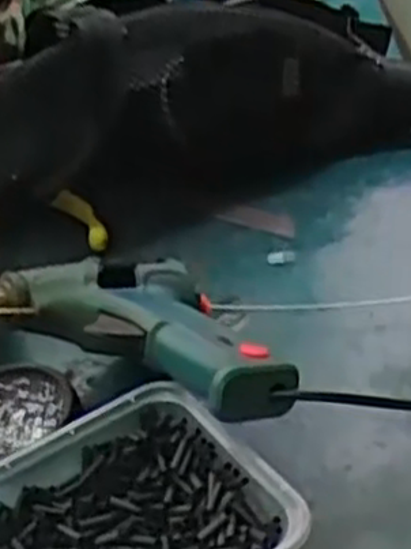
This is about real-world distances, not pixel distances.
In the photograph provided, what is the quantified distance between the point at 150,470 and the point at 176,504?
0.065 ft

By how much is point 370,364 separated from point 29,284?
0.546 ft

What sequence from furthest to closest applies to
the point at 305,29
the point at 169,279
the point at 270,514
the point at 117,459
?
1. the point at 305,29
2. the point at 169,279
3. the point at 117,459
4. the point at 270,514

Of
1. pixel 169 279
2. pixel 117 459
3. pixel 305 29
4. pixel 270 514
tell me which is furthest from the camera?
pixel 305 29

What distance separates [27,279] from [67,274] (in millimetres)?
18

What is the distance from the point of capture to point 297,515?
1.095 ft

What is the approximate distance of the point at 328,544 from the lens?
366mm

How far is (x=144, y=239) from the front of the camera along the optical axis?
0.571 m

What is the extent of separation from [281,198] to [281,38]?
0.285 feet

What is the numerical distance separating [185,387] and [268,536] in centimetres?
7.9

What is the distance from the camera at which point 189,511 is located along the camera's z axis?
1.201 ft

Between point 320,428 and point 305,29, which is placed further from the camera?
point 305,29

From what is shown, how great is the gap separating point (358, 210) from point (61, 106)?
0.174 m

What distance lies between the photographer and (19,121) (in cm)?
51.7

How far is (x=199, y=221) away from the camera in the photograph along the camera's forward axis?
1.870 feet

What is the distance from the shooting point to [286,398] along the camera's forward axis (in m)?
0.377

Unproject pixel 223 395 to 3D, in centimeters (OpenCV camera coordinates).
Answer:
(0.7, 4.9, 37.0)

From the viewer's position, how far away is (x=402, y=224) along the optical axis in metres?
0.527

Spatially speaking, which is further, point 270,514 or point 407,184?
point 407,184

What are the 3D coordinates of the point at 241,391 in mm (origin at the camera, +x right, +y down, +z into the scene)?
(15, 47, 371)

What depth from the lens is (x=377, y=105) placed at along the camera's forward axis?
569 millimetres

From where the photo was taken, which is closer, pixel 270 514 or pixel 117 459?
pixel 270 514

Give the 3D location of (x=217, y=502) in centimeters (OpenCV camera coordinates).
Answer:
(0.4, 9.1, 36.3)
